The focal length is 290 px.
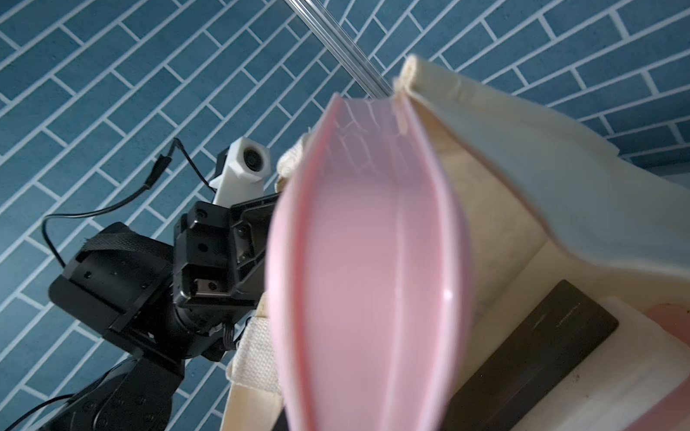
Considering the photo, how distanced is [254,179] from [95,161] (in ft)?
1.369

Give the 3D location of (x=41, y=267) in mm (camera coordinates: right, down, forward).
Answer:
(-443, 71, 434)

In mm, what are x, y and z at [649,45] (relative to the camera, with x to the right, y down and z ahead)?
(346, -181, 323)

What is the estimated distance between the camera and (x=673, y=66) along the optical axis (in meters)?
0.324

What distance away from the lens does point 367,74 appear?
622 millimetres

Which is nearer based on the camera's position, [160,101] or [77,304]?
[77,304]

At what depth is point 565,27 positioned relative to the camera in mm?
359

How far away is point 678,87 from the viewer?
33.4 centimetres

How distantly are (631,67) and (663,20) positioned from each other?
5.4cm

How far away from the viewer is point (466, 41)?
0.452 m

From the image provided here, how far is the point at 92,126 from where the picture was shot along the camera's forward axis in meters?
0.466

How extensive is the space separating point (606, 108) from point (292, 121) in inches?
19.93

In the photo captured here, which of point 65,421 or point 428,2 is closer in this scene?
point 65,421

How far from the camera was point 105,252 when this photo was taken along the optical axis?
0.219 m

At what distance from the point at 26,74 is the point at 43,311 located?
12.79 inches

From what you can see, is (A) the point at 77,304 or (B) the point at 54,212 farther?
(B) the point at 54,212

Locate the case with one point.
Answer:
(363, 264)

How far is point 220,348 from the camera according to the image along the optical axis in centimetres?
22.2
